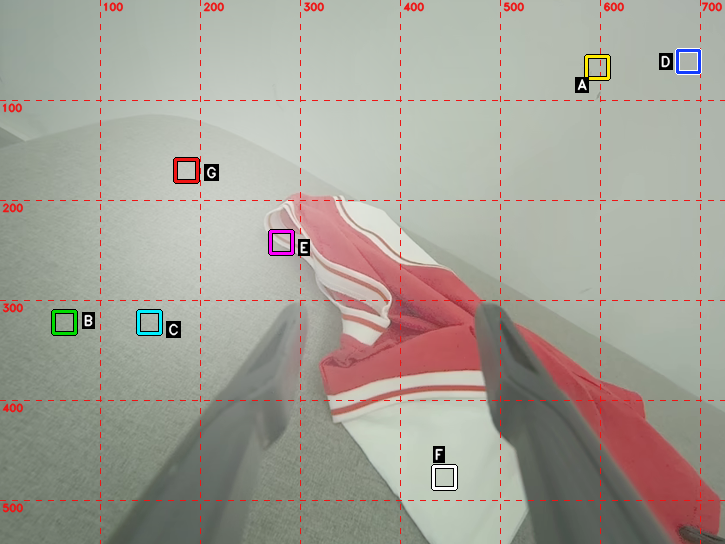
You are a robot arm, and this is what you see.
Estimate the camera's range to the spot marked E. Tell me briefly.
I'd say 0.317 m.
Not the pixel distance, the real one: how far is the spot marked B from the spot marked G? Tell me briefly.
About 0.192 m, straight-line.
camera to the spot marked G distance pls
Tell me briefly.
0.374 m, roughly.
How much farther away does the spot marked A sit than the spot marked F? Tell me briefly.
Something like 0.280 m.
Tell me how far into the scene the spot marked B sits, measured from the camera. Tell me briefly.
It's about 0.220 m away.
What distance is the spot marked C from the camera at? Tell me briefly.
Around 0.237 m.
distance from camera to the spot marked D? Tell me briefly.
It's about 0.490 m away.
